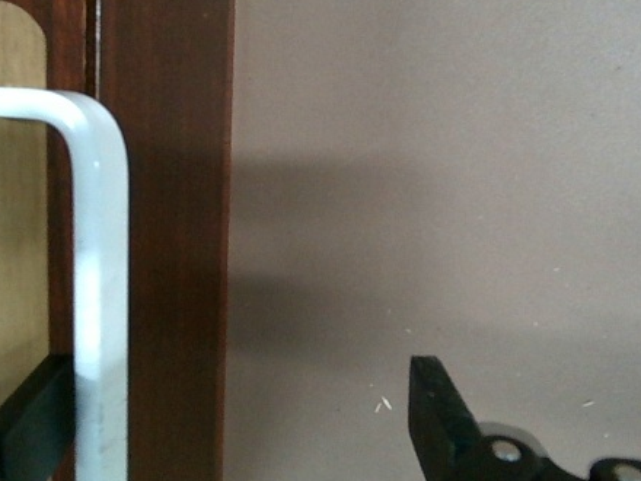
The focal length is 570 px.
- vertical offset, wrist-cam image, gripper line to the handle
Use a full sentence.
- In the wrist view, the vertical jog that puts the tool tip in line with the handle is 7.6 centimetres up.
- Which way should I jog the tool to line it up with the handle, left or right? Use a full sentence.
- Relative to the gripper, the handle is on the left.
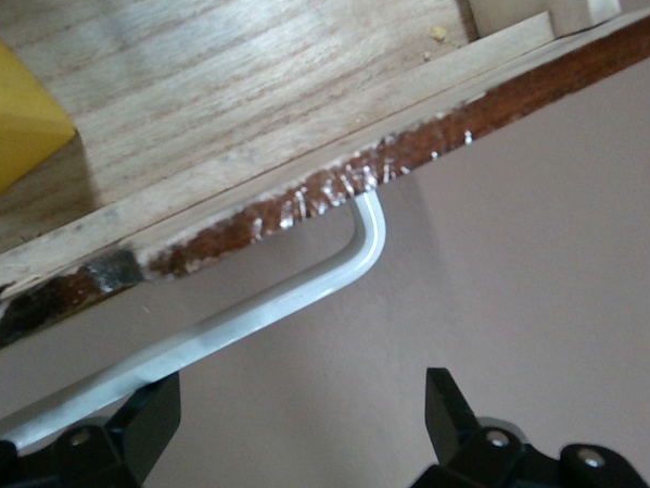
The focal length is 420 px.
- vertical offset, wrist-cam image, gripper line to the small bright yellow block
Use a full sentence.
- In the wrist view, the vertical jog that puts the tool tip in line with the small bright yellow block is 9.9 centimetres up.
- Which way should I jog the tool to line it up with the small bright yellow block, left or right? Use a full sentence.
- Relative to the gripper, the small bright yellow block is on the left.
